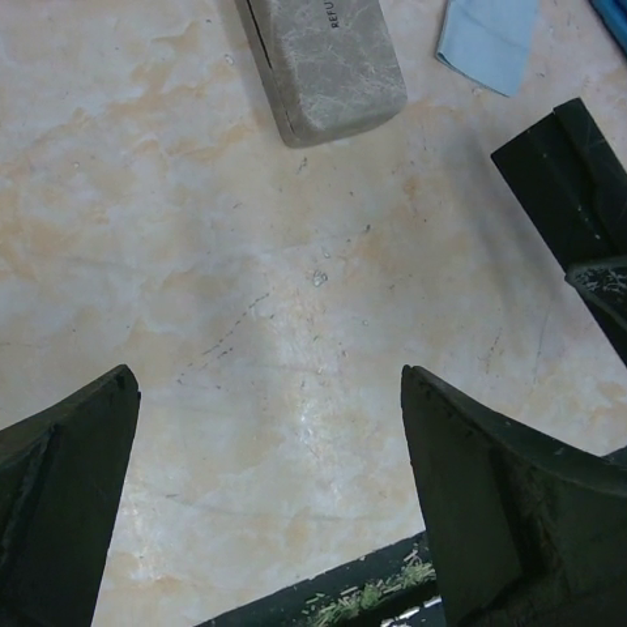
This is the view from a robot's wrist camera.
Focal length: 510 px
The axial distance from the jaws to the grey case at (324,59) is 185mm.
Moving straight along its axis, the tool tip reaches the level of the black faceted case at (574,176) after 138mm.
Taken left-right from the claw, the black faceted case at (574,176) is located 153mm to the right.
